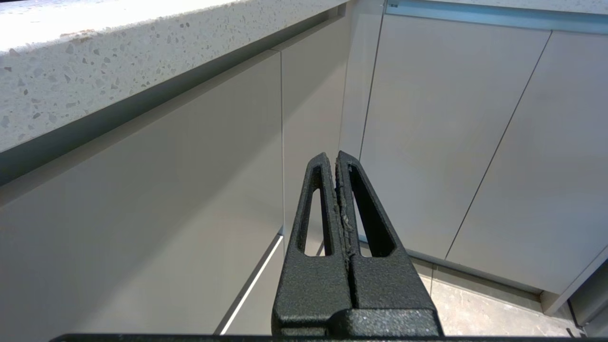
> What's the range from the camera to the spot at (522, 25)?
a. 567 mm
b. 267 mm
a
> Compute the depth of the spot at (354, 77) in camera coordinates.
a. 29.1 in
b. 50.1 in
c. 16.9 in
a
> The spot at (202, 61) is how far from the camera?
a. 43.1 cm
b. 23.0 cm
b
